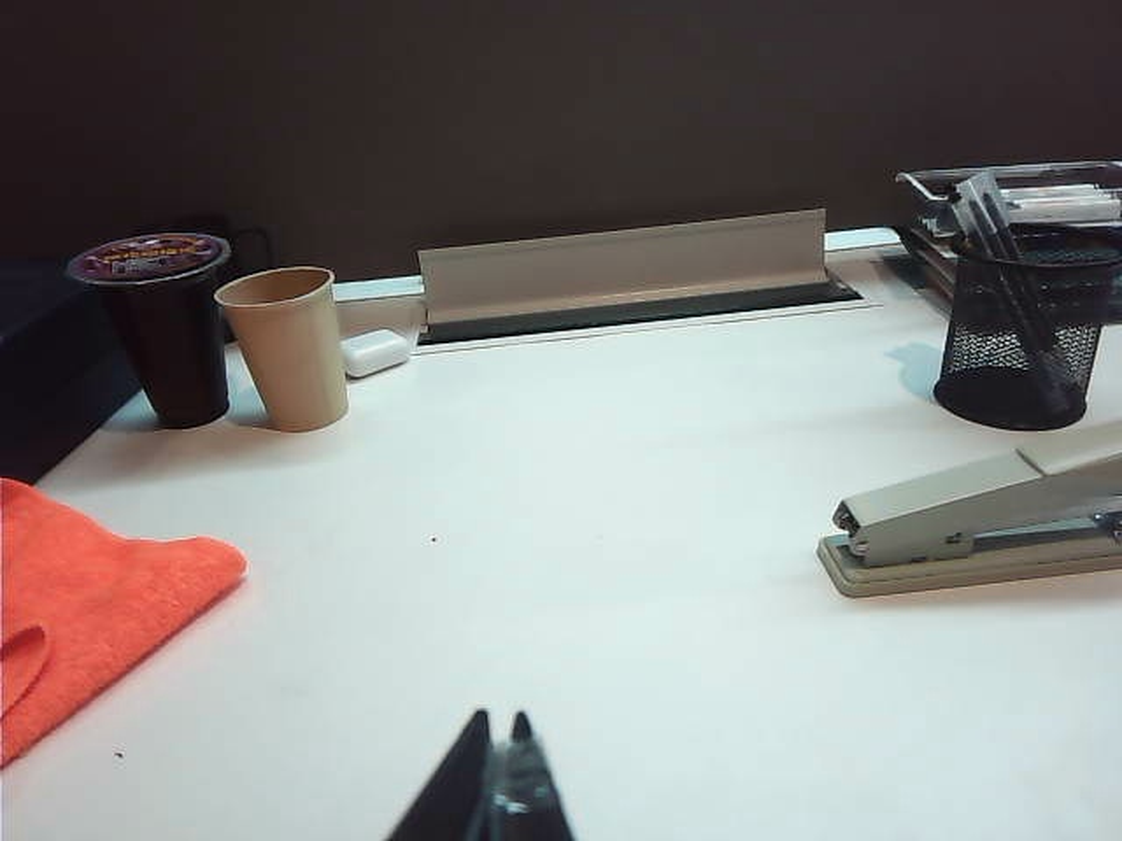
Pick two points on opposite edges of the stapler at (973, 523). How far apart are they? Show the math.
Physical size: about 5.3 cm
Edges: (967, 463), (980, 583)
Apparent size = sqrt((980 - 967)^2 + (583 - 463)^2) = 121 px
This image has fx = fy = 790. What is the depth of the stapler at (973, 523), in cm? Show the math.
Depth = focal length * physical size / apparent size = 790 * 5.3 / 121 = 34.6 cm
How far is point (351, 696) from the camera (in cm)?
32.4
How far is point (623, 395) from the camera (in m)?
0.546
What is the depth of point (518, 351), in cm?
63.0
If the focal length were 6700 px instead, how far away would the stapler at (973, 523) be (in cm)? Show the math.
Depth = focal length * physical size / apparent size = 6700 * 5.3 / 121 = 293.5 cm
